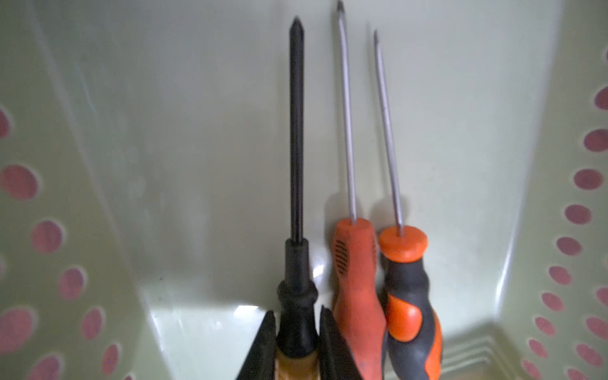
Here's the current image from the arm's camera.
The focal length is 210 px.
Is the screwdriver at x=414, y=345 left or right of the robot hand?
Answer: Right
